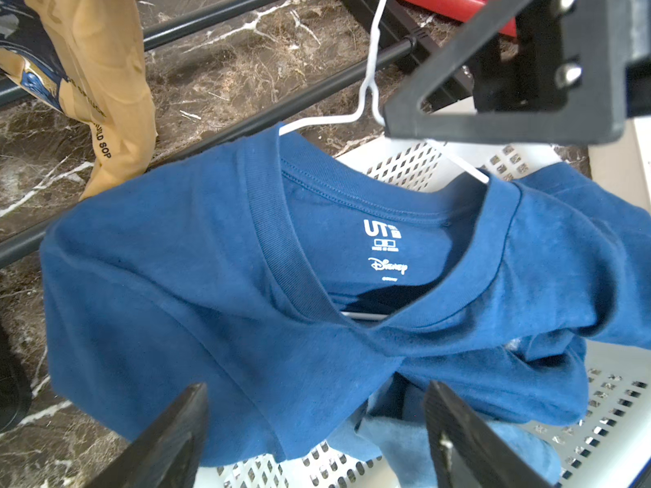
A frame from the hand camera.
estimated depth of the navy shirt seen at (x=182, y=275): 6 inches.
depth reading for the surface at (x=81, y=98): 9 inches.
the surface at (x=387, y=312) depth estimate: 7 inches.
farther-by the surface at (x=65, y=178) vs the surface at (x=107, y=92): 5 inches.
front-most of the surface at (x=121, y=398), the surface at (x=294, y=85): The surface at (x=121, y=398).
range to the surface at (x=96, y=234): 6 inches.
